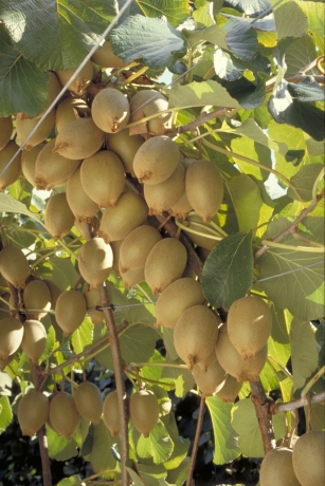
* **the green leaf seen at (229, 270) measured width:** 5.3 cm
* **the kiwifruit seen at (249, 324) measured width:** 4.6 cm
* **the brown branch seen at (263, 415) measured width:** 1.4 cm
